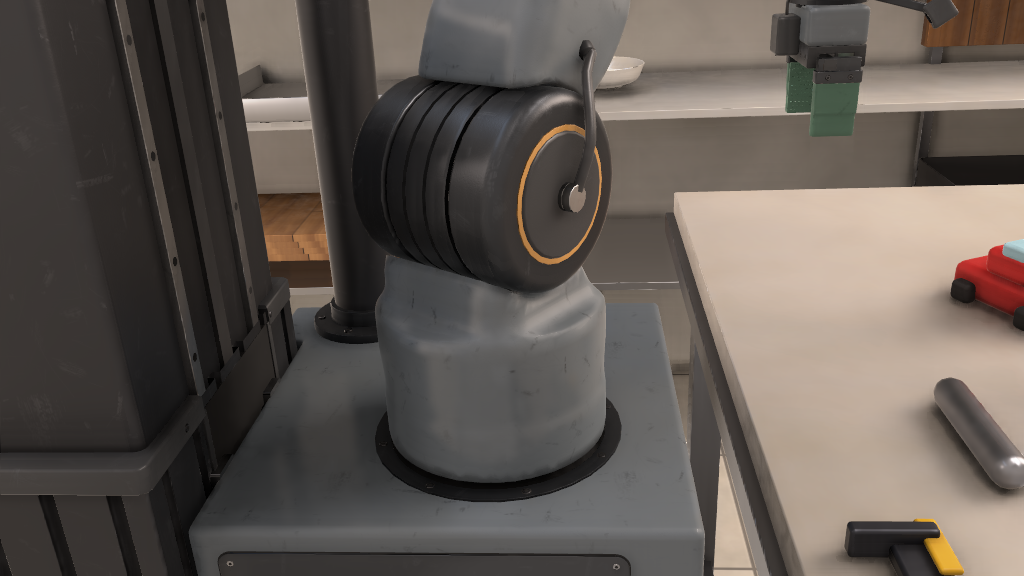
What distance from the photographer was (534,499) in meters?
0.509

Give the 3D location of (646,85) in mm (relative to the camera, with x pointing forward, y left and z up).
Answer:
(2017, -303, 456)

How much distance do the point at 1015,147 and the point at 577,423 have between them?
82.17 inches

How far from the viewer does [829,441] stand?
2.259 feet

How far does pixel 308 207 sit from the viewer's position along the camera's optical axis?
2.179 metres

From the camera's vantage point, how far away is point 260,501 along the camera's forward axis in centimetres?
51.9

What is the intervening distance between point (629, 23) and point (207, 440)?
5.929 feet

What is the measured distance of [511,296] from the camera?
481mm

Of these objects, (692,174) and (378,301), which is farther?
(692,174)

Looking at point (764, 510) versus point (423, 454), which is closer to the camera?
point (423, 454)

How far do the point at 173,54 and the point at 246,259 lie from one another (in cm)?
15.1

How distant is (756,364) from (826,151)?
1.573 m

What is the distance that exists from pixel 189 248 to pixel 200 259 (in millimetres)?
15

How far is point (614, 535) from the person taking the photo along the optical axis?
0.481m

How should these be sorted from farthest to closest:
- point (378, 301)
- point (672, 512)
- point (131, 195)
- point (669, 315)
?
point (669, 315)
point (378, 301)
point (672, 512)
point (131, 195)

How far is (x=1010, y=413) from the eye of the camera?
2.341 ft

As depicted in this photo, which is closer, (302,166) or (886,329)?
(886,329)

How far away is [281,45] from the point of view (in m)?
2.201

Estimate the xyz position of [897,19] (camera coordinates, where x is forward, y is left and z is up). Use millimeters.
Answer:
(2086, -897, 625)

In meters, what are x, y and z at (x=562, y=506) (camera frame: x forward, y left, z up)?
(0.502, -0.028, -0.122)

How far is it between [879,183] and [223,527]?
2088 mm

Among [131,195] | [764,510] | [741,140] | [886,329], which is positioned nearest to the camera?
[131,195]

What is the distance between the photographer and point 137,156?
0.469m
